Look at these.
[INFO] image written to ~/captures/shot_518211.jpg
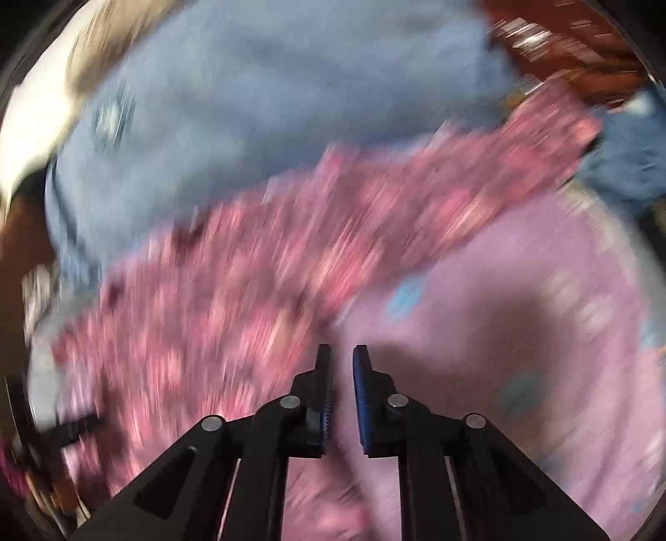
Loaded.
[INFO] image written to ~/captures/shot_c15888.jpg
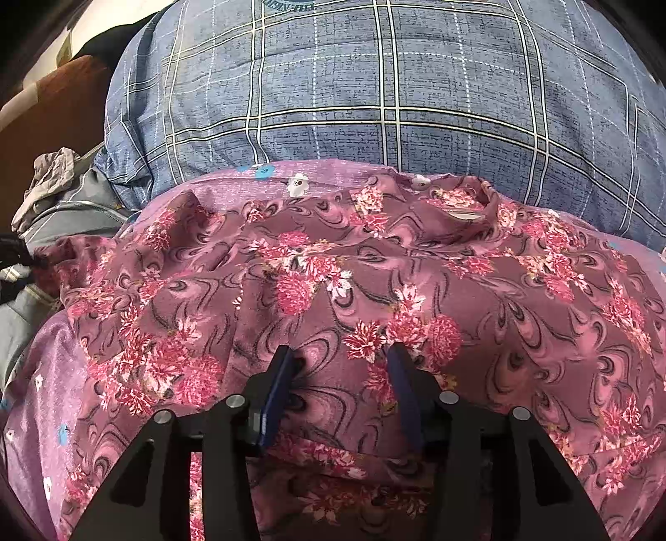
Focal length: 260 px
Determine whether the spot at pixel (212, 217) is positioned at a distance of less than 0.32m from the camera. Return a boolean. true
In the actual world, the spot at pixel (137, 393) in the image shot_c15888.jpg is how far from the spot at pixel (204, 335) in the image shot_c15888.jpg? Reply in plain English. The distance is about 0.049m.
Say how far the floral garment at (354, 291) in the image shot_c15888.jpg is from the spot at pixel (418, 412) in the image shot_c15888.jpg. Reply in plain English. Estimated: 0.071m.
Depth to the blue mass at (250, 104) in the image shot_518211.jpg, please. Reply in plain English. It's about 0.259m away.
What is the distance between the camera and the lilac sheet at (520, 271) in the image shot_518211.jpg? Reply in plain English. Estimated at 0.103m.
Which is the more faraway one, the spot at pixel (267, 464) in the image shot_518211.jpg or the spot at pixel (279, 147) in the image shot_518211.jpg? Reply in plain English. The spot at pixel (279, 147) in the image shot_518211.jpg is the more distant one.
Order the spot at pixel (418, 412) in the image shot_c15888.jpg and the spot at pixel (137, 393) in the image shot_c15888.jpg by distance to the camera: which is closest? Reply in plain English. The spot at pixel (418, 412) in the image shot_c15888.jpg is in front.
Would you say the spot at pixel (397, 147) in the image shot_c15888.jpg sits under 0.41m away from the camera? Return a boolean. true
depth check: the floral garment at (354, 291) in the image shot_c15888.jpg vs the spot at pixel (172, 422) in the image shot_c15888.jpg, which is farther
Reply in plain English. The floral garment at (354, 291) in the image shot_c15888.jpg is the farther one.
